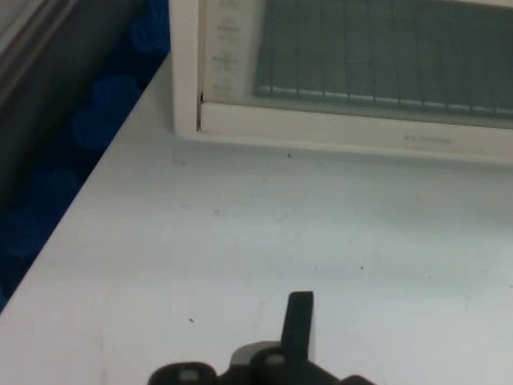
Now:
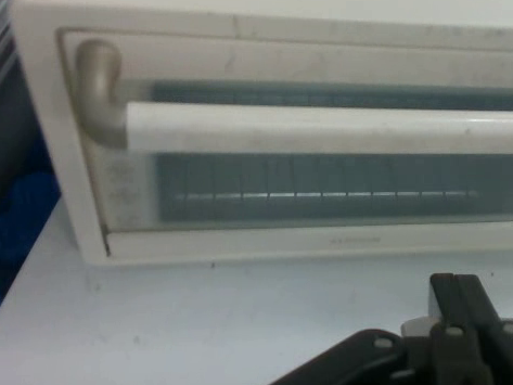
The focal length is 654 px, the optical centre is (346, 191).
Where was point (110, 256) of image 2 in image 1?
[199, 129]
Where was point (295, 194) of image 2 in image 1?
[372, 95]
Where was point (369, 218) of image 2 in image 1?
[445, 116]
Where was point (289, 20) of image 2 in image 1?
out of view
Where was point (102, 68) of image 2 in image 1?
out of view
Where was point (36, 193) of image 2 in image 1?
[115, 93]
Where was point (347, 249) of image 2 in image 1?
[418, 150]
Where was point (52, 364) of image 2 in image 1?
[139, 225]
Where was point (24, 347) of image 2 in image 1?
[114, 207]
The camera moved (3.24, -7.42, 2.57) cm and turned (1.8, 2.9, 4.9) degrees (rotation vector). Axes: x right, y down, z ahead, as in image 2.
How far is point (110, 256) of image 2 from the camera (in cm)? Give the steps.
Match in image 1: (199, 129)
Lens distortion: small
Corrected for the turn = (199, 129) rotated by (-1.8, -2.9, -4.9) degrees = (160, 163)
Disparity in y = 163 - 256 = -93 px
Pixels from centre = 163 - 191 = -28 px
Depth = (focal length * move down - pixels from centre * move ahead) / disparity = (654 * (-7.42) - (-28) * 2.57) / (-93) = (-4852.68 - (-71.96)) / (-93) = -4780.72 / (-93) = 51.4 cm
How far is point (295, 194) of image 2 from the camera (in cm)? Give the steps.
Match in image 1: (372, 95)
Lens distortion: small
Corrected for the turn = (372, 95) rotated by (-1.8, -2.9, -4.9) degrees = (332, 115)
Disparity in y = 115 - 194 = -79 px
Pixels from centre = 115 - 191 = -76 px
Depth = (focal length * move down - pixels from centre * move ahead) / disparity = (654 * (-7.42) - (-76) * 2.57) / (-79) = (-4852.68 - (-195.32)) / (-79) = -4657.36 / (-79) = 59.0 cm
